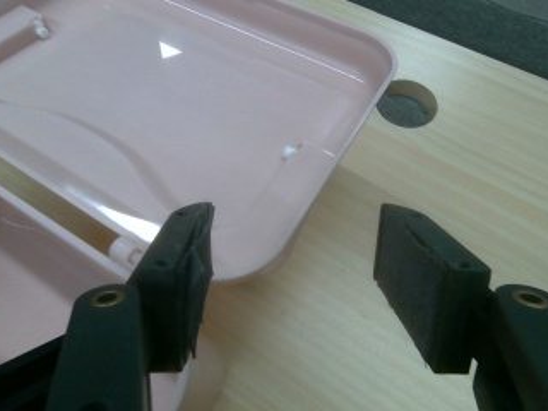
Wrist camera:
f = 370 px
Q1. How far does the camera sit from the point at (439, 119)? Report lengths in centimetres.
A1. The camera is 30.1 centimetres from the point at (439, 119).

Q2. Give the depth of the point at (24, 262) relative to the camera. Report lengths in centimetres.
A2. Its depth is about 24.8 centimetres.

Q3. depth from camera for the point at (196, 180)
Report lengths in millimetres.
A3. About 169 millimetres.

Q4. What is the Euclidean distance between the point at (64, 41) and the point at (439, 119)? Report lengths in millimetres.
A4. approx 271 millimetres

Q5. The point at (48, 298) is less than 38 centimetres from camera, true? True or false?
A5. True.

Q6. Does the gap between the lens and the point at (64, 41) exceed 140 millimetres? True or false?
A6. True.

